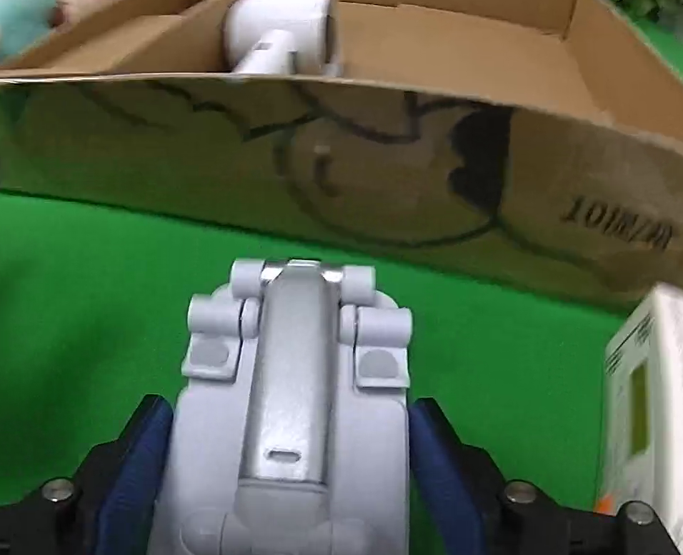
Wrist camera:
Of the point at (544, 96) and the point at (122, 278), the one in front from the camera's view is the point at (122, 278).
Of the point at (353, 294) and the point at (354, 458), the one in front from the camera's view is the point at (354, 458).
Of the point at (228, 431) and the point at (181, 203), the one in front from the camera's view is the point at (228, 431).
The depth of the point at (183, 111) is 13.1 cm.
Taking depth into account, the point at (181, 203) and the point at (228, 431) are 10.3 cm apart.
